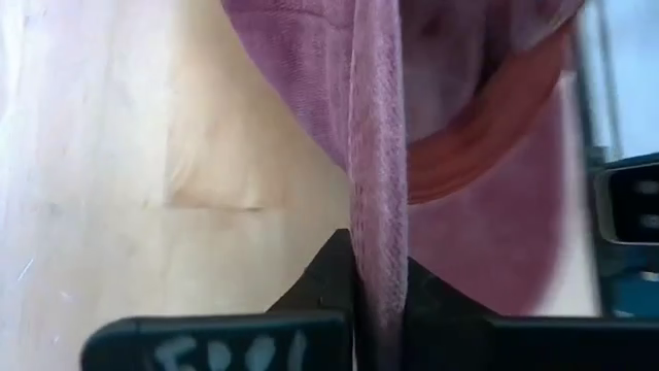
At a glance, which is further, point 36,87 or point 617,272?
point 617,272

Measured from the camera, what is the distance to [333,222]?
0.133 m

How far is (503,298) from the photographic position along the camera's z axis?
16.2cm

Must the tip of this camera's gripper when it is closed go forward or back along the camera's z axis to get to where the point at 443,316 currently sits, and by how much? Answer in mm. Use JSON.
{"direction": "back", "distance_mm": 52}

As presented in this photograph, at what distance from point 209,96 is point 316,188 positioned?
0.171ft

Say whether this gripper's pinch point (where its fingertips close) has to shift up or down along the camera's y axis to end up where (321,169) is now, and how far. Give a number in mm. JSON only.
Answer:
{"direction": "up", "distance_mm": 27}

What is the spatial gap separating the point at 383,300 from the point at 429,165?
9.2 cm

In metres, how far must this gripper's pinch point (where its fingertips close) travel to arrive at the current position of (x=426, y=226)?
0.051

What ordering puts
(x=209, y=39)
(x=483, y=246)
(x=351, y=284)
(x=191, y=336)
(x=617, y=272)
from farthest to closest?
1. (x=617, y=272)
2. (x=483, y=246)
3. (x=209, y=39)
4. (x=351, y=284)
5. (x=191, y=336)

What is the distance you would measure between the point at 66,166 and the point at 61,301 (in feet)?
0.134

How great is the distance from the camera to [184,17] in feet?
0.395

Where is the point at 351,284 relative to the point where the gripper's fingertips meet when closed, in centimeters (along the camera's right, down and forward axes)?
(-0.6, 0.1, -3.9)

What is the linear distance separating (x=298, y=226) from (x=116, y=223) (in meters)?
0.060

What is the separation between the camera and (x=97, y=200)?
0.104 metres

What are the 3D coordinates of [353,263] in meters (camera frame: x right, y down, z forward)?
(0.005, 0.018, 0.081)

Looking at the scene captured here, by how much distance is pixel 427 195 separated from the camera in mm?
147

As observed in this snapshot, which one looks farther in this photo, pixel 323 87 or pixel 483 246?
pixel 483 246

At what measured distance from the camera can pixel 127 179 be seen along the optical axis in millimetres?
108

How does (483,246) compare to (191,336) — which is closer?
(191,336)

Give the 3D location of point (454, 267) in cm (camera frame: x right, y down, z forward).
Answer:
(5.6, 3.6, 15.2)

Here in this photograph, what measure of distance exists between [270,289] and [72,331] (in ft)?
0.196

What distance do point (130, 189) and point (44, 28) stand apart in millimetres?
57

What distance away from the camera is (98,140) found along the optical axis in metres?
0.106

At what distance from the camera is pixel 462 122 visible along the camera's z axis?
156mm

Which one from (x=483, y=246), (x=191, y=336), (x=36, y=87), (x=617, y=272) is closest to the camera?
(x=191, y=336)

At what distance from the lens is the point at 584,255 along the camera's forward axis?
0.627ft

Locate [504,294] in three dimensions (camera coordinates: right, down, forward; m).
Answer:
(0.084, 0.052, 0.162)
